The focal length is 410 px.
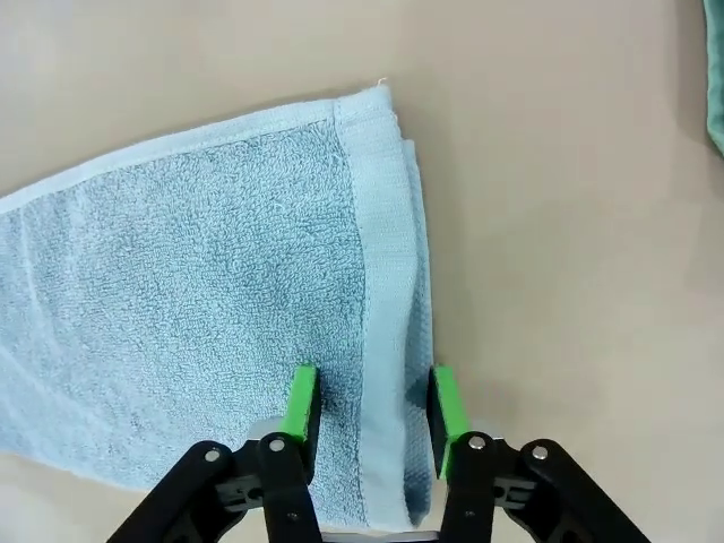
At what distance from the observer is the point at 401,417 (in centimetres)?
13.9

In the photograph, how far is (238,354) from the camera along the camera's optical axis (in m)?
0.156

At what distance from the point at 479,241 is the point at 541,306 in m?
0.035

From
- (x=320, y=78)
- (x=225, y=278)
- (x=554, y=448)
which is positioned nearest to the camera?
(x=554, y=448)

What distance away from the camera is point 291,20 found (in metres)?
0.117

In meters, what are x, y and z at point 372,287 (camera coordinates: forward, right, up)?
(0.138, 0.003, -0.003)

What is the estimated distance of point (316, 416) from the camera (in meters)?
0.128

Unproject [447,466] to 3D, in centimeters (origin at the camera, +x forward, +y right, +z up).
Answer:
(10.1, 2.3, -5.1)

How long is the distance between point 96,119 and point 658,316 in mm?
243

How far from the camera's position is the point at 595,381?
0.147 m

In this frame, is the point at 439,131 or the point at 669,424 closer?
the point at 439,131

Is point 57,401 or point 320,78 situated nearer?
point 320,78

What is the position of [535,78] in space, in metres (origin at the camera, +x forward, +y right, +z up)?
(0.116, 0.057, 0.066)

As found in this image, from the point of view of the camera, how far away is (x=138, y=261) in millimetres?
148

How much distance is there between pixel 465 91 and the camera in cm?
12.0

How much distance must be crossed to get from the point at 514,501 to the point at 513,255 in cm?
8.1

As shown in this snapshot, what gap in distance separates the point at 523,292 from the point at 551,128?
0.059 metres

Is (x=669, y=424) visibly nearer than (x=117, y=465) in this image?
Yes

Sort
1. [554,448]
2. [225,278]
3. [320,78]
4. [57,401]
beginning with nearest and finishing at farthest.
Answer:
[554,448] < [320,78] < [225,278] < [57,401]

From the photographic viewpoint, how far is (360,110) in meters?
0.122

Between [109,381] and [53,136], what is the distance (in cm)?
12.0

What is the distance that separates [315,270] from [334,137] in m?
0.046

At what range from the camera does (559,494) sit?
0.255ft
